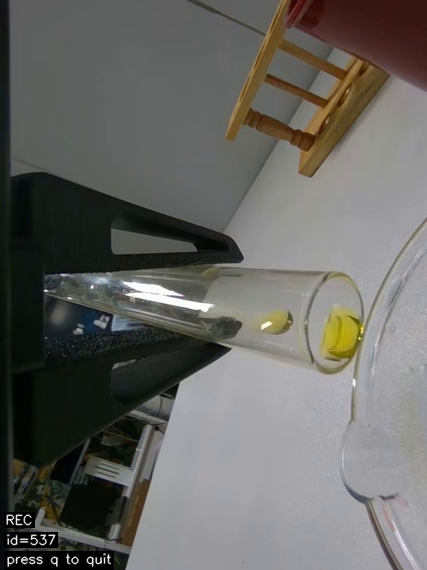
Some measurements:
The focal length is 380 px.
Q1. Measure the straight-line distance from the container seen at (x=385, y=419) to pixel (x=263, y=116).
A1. 285 mm

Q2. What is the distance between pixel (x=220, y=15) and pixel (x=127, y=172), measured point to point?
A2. 337 mm

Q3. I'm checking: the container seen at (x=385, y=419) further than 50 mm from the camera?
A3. yep

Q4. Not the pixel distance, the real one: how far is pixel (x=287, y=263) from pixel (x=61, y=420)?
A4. 272 mm

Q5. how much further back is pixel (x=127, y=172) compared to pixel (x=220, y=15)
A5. 264 mm

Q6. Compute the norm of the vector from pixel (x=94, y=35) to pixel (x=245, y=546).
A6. 597 mm

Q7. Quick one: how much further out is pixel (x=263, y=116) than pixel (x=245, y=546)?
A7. 103 mm

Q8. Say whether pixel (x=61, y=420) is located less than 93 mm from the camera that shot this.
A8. yep

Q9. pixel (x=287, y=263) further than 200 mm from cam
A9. yep

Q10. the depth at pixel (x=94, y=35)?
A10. 507 mm

